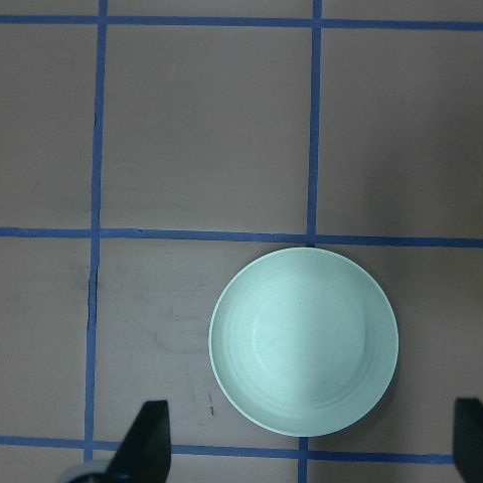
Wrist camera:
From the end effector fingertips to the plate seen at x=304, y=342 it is 361 mm.
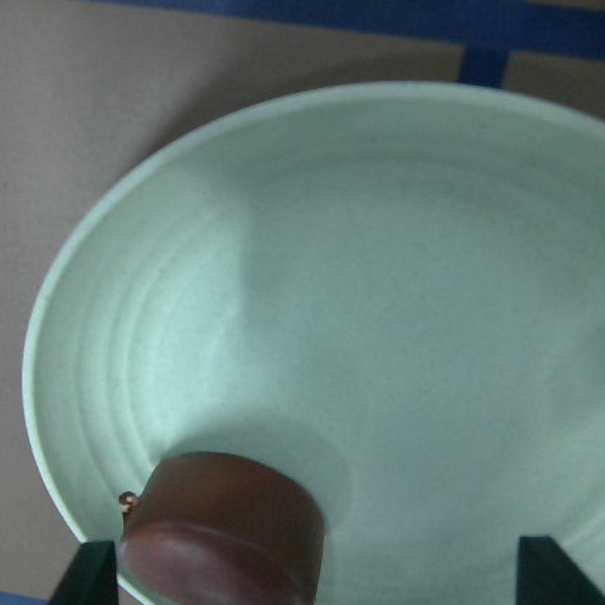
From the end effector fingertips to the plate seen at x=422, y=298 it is 71 mm.
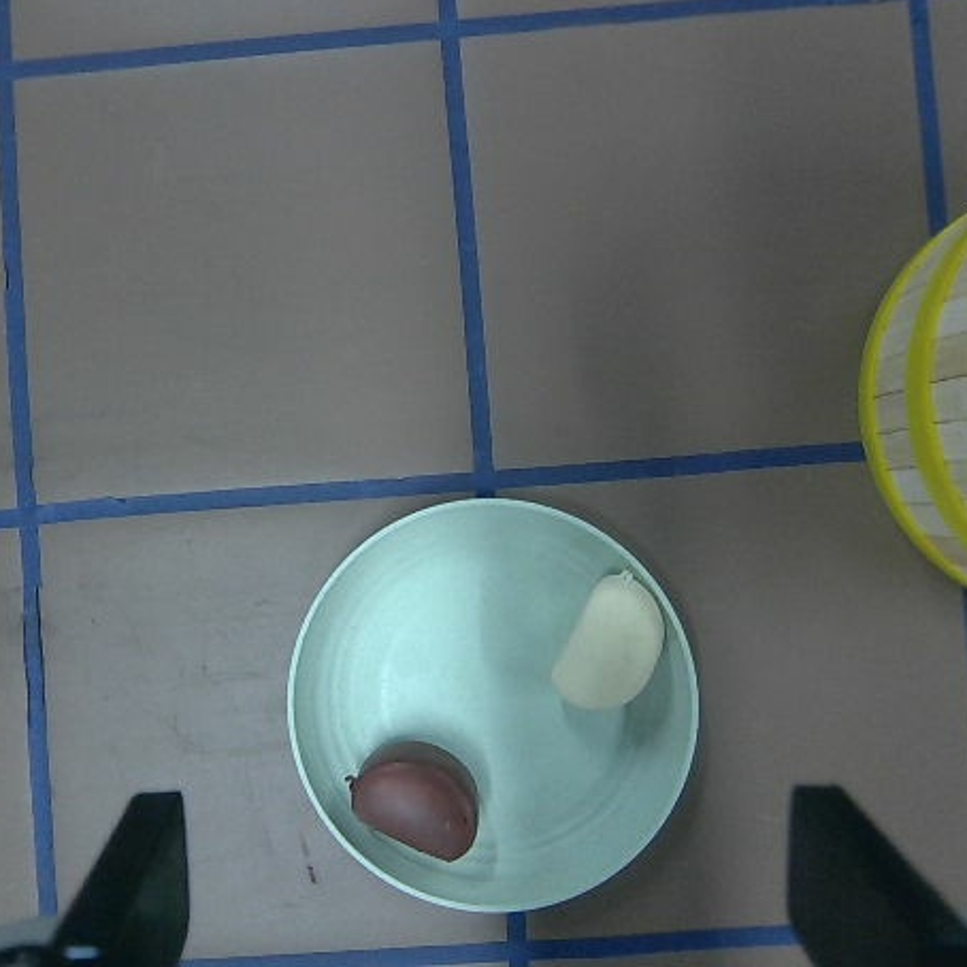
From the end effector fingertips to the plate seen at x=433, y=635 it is 349 mm.
